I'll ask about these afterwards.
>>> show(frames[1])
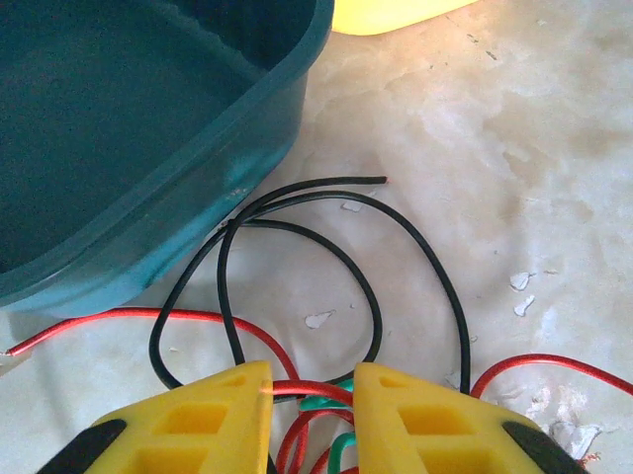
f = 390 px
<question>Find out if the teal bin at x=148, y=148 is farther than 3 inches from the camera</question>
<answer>Yes.</answer>
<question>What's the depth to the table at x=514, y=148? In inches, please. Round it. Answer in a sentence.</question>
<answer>The depth is 7 inches.</answer>
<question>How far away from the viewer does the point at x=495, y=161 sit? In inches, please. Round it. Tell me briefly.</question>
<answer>Depth: 7 inches.</answer>
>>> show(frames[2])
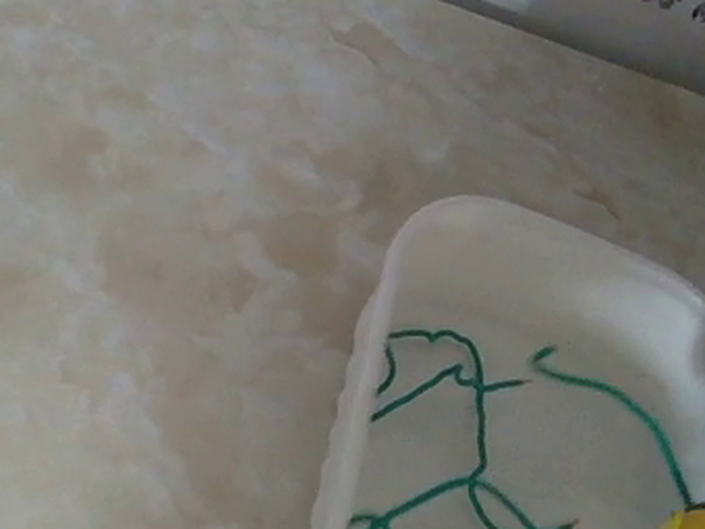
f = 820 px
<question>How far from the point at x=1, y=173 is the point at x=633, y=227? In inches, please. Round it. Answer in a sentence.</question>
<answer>I get 13 inches.</answer>
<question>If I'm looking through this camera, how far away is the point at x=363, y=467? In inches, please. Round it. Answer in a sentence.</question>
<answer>I'd say 13 inches.</answer>
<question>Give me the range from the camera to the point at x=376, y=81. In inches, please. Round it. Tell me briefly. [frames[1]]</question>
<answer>7 inches.</answer>
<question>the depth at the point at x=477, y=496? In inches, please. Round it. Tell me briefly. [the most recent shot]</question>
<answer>Roughly 14 inches.</answer>
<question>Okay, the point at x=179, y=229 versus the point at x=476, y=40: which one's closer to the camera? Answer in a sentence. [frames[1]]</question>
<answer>The point at x=179, y=229 is the nearer one.</answer>
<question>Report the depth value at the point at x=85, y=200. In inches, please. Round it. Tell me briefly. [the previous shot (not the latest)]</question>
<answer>About 6 inches from the camera.</answer>
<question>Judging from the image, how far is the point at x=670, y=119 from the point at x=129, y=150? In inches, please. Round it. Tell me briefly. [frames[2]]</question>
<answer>Looks like 13 inches.</answer>
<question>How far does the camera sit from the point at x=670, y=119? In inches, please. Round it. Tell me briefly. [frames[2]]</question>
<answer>Approximately 20 inches.</answer>
